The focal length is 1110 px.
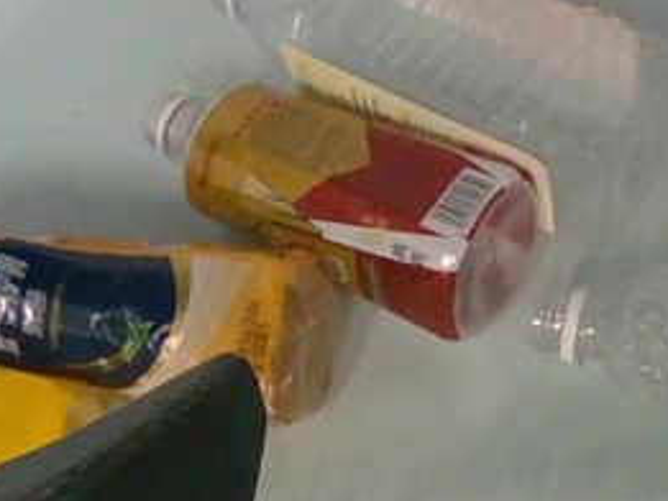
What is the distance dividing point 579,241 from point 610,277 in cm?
2.2

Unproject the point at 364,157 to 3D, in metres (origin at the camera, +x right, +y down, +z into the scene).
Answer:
(0.014, -0.038, 0.453)

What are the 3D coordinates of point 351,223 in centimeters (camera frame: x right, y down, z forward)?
(0.9, -1.1, 44.1)

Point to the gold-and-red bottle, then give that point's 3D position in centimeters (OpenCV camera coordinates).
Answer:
(349, 195), at (0.8, -2.2, 44.4)

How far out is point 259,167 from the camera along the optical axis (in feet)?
1.534

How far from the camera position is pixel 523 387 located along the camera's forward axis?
453 mm

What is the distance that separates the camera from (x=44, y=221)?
0.548 meters

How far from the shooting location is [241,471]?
0.490 ft

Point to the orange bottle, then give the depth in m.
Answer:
(47, 308), 0.454 m

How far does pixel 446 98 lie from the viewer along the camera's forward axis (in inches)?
17.94

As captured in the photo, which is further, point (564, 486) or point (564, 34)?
point (564, 34)

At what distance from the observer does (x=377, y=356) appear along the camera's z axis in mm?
472

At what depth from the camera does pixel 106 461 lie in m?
0.112

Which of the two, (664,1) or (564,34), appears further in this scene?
(664,1)

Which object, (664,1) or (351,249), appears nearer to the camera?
(351,249)

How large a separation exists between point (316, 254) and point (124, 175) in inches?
5.36

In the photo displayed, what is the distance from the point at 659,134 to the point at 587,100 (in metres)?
0.061

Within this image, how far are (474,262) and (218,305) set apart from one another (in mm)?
98

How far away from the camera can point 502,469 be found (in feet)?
1.434
